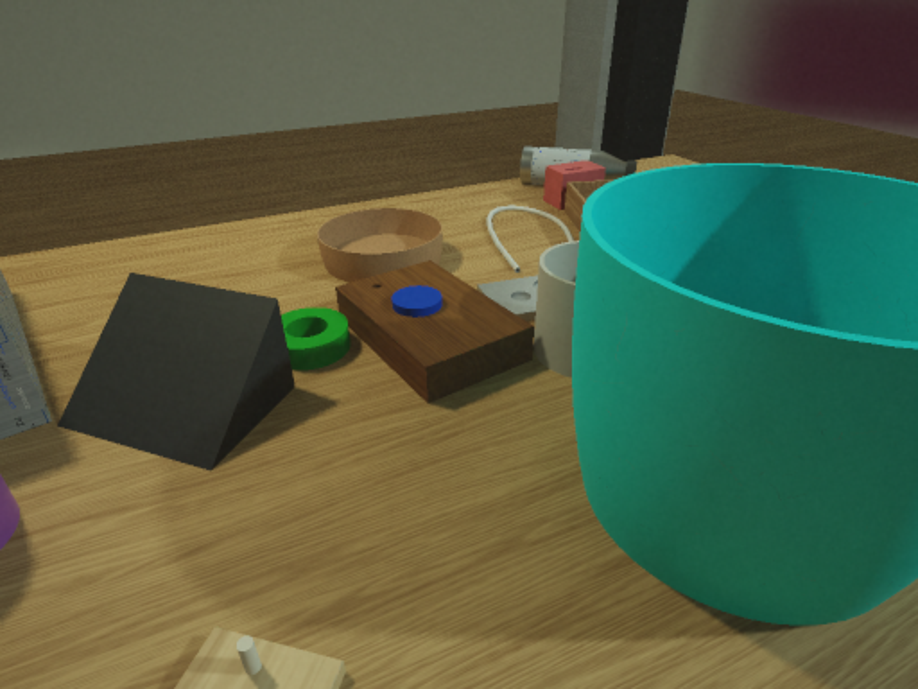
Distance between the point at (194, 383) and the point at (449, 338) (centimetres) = 16.9 cm
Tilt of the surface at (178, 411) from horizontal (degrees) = 39 degrees
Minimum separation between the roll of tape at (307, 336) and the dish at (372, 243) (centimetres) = 7.9 cm
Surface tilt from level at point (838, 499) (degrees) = 87 degrees
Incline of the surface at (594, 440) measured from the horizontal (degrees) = 83 degrees
